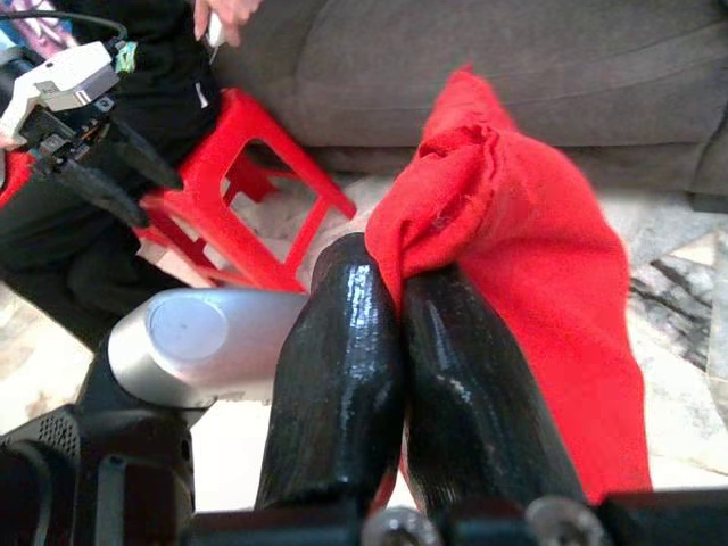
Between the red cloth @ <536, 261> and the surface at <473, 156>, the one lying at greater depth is the red cloth @ <536, 261>.
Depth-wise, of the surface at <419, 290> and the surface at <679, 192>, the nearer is the surface at <419, 290>.
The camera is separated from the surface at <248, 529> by 0.053m.
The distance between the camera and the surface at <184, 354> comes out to 0.322m.
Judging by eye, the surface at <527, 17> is 0.700m from the camera.
